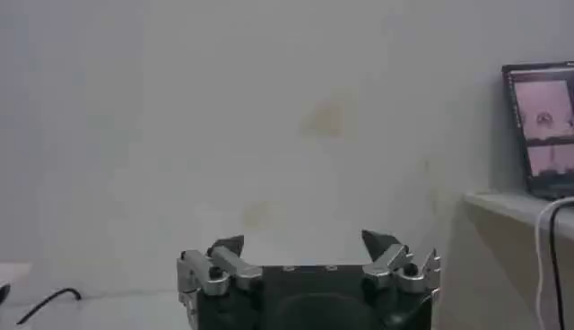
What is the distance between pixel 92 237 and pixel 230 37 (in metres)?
0.472

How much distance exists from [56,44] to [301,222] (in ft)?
1.868

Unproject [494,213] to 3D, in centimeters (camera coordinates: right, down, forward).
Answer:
(42.3, 9.2, 59.5)

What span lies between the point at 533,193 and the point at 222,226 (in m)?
0.606

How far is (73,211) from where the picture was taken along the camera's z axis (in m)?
0.562

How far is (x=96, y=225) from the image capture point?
1.864 ft

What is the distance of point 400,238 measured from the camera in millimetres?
615

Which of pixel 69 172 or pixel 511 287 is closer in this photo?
pixel 69 172

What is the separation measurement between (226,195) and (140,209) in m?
0.170

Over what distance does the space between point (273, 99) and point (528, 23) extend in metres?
0.546

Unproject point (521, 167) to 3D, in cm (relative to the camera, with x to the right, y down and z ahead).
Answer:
(49.8, -0.4, 61.9)

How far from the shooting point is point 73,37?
53.1 centimetres

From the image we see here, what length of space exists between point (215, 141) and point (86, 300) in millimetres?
404

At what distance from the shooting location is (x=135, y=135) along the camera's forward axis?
55.6 centimetres

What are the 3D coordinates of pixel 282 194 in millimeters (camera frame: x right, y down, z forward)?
(-14, 50, 587)

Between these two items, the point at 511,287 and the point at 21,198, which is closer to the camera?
the point at 21,198

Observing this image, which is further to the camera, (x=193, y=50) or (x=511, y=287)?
(x=511, y=287)

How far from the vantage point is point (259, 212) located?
58.8cm

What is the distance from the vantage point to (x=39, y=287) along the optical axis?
57.3cm

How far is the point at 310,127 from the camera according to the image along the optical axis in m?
0.577

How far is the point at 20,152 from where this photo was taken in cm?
54.6
